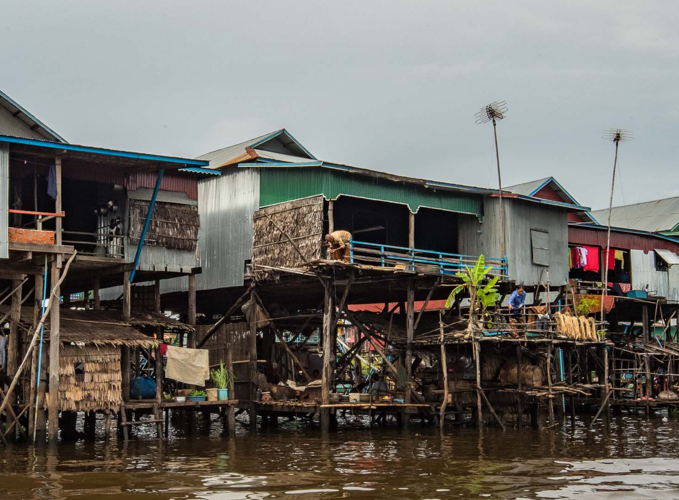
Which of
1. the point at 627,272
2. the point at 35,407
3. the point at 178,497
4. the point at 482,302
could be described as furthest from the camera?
the point at 627,272

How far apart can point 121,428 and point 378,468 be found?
1173 centimetres

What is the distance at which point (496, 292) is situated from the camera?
87.2 ft

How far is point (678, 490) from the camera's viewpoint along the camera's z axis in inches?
523

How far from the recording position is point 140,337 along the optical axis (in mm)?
21460

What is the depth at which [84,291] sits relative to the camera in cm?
2770

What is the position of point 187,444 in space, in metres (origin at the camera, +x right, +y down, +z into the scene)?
(-3.29, 4.21, 20.81)

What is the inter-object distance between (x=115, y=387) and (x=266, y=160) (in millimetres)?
8812

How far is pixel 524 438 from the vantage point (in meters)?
22.6

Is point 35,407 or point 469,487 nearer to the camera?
point 469,487

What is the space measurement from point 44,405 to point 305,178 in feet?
32.3

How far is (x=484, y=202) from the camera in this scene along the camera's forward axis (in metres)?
30.4

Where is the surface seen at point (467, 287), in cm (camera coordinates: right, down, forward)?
(359, 106, 2722)

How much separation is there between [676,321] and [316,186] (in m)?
26.0

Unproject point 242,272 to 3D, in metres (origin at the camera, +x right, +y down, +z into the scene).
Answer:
(-2.68, 0.62, 26.61)

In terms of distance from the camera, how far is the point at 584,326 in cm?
2820

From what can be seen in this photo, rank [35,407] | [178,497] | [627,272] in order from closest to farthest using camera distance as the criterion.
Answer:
1. [178,497]
2. [35,407]
3. [627,272]

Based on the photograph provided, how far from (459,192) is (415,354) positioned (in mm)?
5579

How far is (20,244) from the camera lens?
20.0 metres

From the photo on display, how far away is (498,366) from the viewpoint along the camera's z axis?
27.5 m

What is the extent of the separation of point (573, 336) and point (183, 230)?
37.7 feet

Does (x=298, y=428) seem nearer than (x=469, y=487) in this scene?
No

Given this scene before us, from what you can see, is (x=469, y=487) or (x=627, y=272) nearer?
(x=469, y=487)
